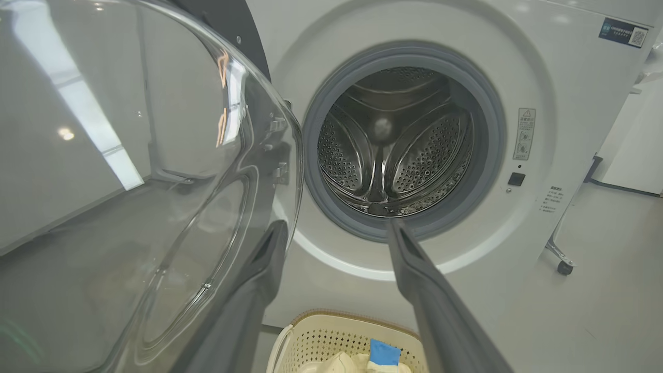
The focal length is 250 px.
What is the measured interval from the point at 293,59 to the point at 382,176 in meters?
0.226

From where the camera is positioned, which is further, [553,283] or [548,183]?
[553,283]

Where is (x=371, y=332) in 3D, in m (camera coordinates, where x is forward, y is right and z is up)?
(0.470, 0.076, -0.284)

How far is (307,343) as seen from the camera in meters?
0.476

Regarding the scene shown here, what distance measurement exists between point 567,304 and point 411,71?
90.0cm

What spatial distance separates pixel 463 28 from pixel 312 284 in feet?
1.520

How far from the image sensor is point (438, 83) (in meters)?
0.344

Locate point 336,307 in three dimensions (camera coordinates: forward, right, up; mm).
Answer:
(497, 11, -250)

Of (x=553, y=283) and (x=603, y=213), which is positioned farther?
(x=603, y=213)

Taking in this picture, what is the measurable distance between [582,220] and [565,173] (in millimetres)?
1413

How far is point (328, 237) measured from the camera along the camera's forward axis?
453 mm

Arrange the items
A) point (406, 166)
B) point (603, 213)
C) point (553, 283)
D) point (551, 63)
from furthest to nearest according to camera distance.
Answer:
1. point (603, 213)
2. point (553, 283)
3. point (406, 166)
4. point (551, 63)

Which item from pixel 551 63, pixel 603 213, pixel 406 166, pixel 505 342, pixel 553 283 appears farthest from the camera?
pixel 603 213

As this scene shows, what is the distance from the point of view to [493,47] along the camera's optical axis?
0.304 m

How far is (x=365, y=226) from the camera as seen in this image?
438mm

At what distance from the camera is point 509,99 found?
33.0 cm

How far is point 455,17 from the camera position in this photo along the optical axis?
296 mm

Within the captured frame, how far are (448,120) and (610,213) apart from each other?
74.20 inches

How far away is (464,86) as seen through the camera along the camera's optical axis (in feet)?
1.070

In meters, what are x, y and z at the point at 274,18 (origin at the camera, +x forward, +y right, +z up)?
(0.308, -0.069, 0.200)

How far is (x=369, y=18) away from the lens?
0.304 meters

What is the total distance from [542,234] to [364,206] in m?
0.283

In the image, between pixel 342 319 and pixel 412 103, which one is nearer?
pixel 412 103
